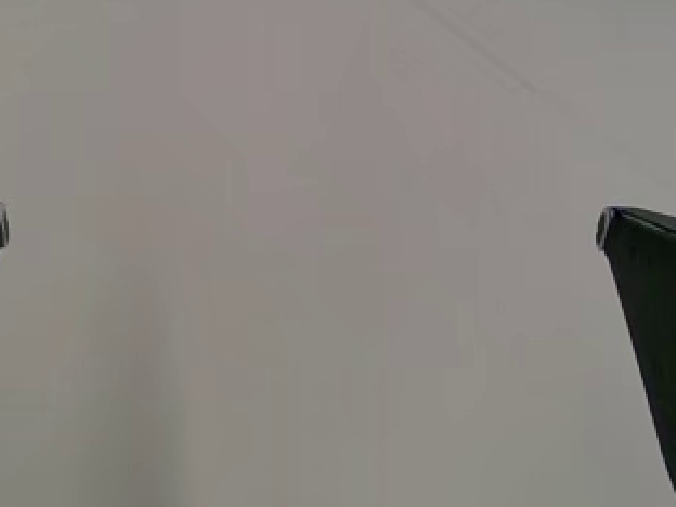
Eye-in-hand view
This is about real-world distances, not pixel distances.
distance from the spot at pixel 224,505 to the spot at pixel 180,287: 6.1 cm
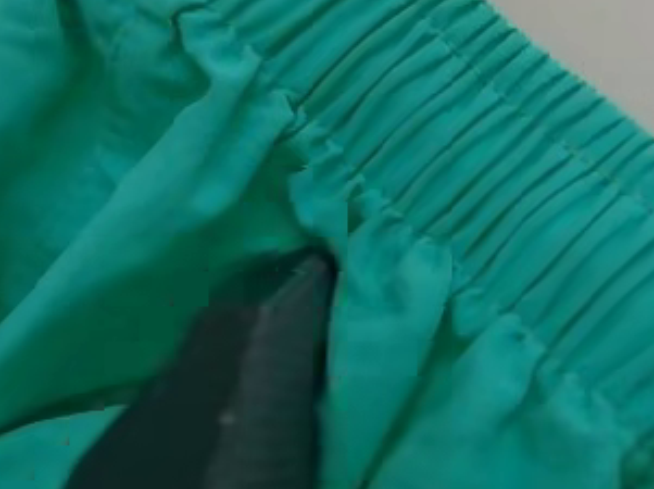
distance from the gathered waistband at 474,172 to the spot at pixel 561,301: 1.6 cm
